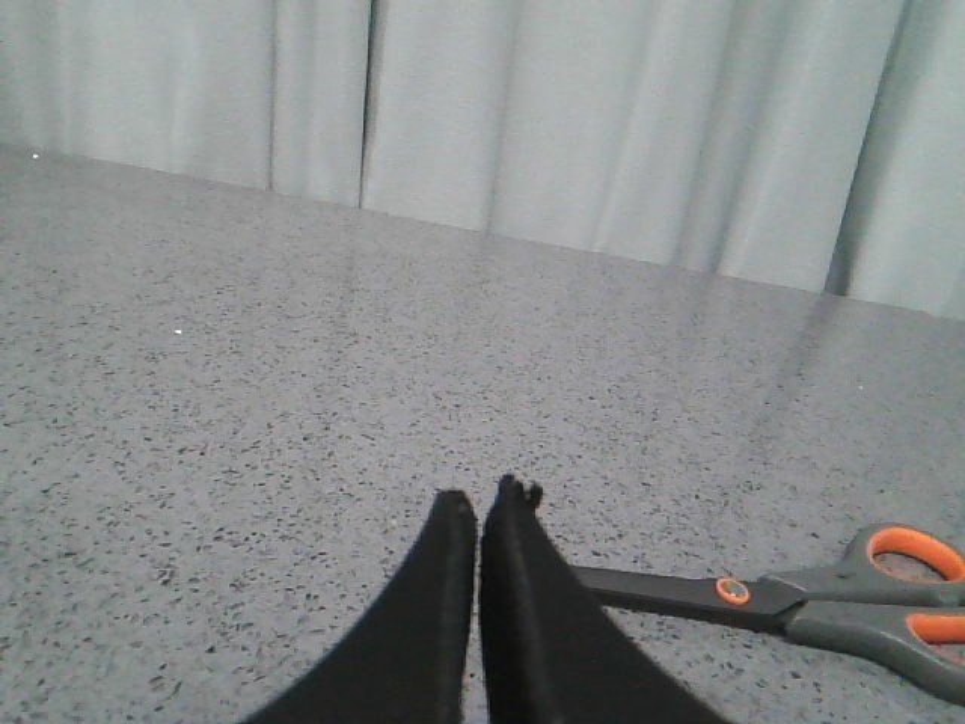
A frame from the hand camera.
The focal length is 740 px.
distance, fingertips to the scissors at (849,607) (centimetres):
18.6
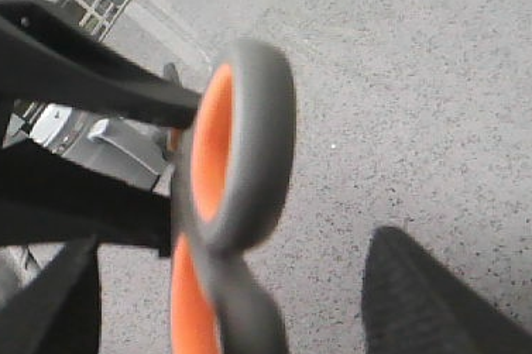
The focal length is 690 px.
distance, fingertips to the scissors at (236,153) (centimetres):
2.2
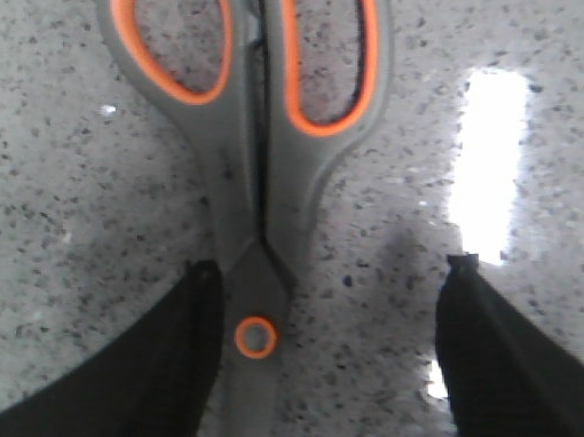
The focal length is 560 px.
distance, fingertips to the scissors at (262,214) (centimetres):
3.9
